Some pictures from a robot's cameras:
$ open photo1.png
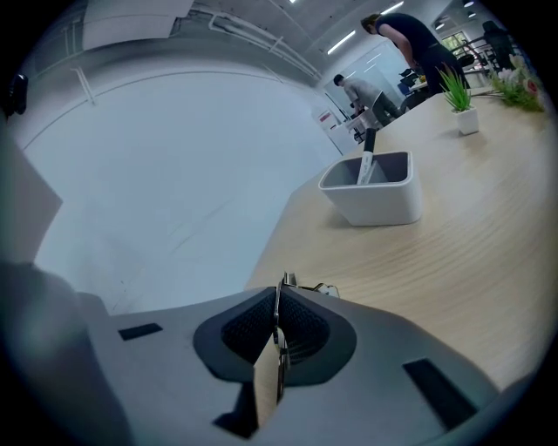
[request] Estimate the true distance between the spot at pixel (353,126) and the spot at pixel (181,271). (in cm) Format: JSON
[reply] {"result_cm": 324.3}
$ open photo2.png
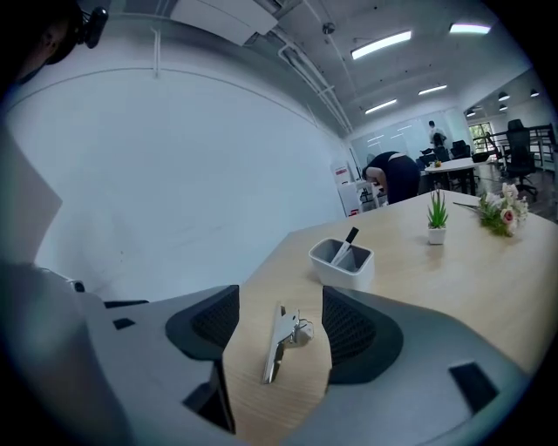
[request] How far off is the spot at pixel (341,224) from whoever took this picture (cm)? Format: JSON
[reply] {"result_cm": 66.8}
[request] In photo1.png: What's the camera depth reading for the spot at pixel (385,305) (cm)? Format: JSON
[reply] {"result_cm": 9.2}
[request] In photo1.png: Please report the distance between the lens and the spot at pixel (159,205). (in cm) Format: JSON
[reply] {"result_cm": 41.0}
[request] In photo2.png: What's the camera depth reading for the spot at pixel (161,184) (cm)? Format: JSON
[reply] {"result_cm": 45.0}
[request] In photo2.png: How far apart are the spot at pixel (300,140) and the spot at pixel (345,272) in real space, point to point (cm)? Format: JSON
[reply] {"result_cm": 178.7}
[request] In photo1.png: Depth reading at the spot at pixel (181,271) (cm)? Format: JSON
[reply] {"result_cm": 40.3}
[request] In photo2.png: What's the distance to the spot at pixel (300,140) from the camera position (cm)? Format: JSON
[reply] {"result_cm": 156.0}
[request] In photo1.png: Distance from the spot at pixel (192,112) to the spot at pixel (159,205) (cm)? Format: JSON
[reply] {"result_cm": 64.7}
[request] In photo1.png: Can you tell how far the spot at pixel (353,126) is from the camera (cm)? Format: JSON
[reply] {"result_cm": 205.8}
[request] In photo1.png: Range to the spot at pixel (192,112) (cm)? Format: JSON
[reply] {"result_cm": 59.0}
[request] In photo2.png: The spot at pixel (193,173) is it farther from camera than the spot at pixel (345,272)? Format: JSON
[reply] {"result": true}
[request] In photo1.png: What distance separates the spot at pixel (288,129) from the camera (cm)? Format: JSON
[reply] {"result_cm": 117.1}
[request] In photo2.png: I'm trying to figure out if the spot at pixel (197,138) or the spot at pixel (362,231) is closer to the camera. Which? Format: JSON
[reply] {"result": "spot at pixel (362,231)"}
